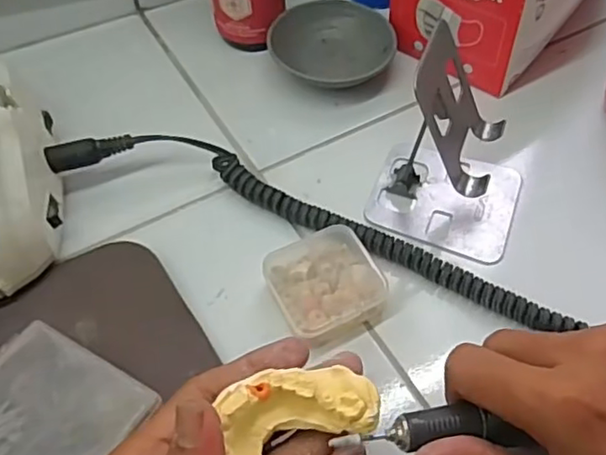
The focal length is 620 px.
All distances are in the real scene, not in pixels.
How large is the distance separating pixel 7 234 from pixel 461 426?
244 mm

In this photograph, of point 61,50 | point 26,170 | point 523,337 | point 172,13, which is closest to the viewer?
point 523,337

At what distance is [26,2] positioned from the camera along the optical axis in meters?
0.456

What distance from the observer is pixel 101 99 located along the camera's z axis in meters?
0.438

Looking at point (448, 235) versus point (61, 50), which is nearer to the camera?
point (448, 235)

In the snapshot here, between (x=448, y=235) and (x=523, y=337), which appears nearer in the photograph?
(x=523, y=337)

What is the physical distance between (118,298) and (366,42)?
0.248m

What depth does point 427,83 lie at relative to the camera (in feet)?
1.010

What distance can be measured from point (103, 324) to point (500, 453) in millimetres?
216

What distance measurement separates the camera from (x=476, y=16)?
406 millimetres

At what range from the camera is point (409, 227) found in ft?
1.252

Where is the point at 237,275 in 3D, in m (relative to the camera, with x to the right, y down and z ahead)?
(-0.034, 0.027, 0.370)

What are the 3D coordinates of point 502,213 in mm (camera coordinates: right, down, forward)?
(128, -9, 380)

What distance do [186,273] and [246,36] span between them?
0.631 ft

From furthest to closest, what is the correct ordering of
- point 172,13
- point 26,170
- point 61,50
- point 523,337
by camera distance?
point 172,13, point 61,50, point 26,170, point 523,337

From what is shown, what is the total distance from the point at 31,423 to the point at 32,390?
0.015 meters

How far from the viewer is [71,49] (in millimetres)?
471

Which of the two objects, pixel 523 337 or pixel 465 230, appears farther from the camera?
pixel 465 230

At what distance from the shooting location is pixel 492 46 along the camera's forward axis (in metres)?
0.413

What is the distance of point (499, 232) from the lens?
0.372m

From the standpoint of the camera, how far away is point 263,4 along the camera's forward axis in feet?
1.465

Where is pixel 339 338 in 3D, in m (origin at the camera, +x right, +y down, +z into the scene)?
(0.023, 0.060, 0.341)

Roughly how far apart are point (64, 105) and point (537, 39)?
0.317 meters
